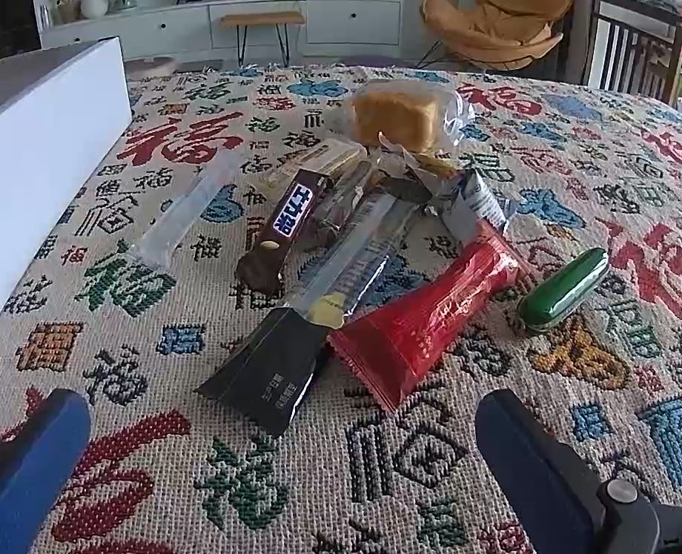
nearer item, the point at <211, 325> vs the worktop near <200, 493> - the worktop near <200, 493>
the point at <296, 35> camera range - 251.0 centimeters
the worktop near <200, 493>–the point at <233, 507> distance - 1.5 centimeters
camera range to the point at <253, 400> - 18.3 centimeters
lens-to-point at <438, 322> distance - 20.8 centimeters
depth reading for the point at <233, 507> - 15.4 centimeters
the point at <262, 418> vs the point at <21, 42> nearer camera - the point at <262, 418>
